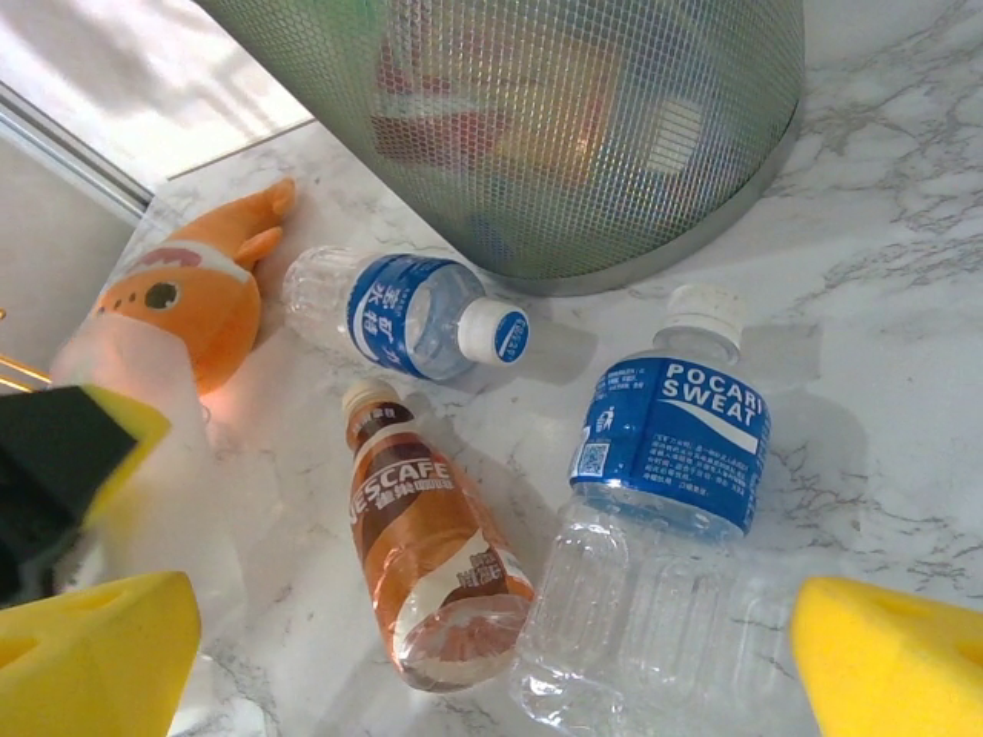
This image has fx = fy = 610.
When painting this scene from back to front, would the Pocari Sweat bottle at 670,446 be painted before the blue-label bottle at 406,315?
no

A puck slides from the Pocari Sweat bottle at 670,446 horizontally toward the left border of the image. Will it go over the image's central vertical line?
yes

If the image is covered over from the top downward, is the blue-label bottle at 406,315 hidden before the brown Nescafe bottle at 432,536?
yes

If this photo were printed on thin paper and viewed through the back against a light, would the Pocari Sweat bottle at 670,446 appear to the right or left of the blue-label bottle at 406,315?
left

If objects in the photo were listed from top to bottom, which of the blue-label bottle at 406,315 or the Pocari Sweat bottle at 670,446 would come later?
the Pocari Sweat bottle

